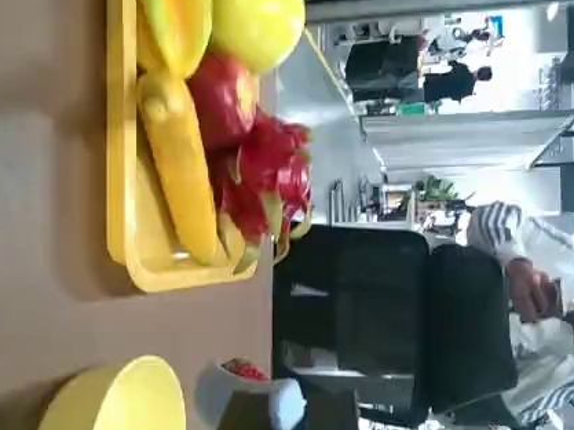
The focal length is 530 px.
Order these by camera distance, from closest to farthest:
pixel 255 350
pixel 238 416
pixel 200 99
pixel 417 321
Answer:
pixel 238 416
pixel 200 99
pixel 255 350
pixel 417 321

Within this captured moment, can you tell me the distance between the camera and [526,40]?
19.099 feet

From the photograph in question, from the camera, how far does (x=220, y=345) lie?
1.895 ft

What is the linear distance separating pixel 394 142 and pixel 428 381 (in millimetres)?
5250

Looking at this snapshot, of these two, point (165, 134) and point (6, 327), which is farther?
point (165, 134)

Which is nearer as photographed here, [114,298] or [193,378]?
[114,298]

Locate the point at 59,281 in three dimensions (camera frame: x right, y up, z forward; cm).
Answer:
(-14.2, -4.2, 34.3)

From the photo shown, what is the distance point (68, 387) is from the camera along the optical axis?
33.1 cm

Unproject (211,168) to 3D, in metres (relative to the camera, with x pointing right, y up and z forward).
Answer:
(-0.068, 0.041, 0.497)

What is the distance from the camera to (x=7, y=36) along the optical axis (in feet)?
1.033

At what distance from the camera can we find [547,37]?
18.954ft

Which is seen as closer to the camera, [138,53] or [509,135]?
[138,53]

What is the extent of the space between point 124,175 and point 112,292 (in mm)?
89

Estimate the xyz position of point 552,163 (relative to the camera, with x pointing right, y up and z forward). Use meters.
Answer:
(3.122, 0.611, 6.074)

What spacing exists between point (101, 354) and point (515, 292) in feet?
3.296

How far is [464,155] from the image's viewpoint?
614.3cm

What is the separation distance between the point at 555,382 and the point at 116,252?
1.120 meters

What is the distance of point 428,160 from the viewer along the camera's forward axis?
20.683 ft

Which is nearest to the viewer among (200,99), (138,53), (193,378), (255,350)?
(138,53)

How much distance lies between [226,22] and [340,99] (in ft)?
17.060

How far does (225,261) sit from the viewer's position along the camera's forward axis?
19.32 inches

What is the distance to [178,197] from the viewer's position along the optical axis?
0.447m

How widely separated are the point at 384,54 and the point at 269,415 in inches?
210.26
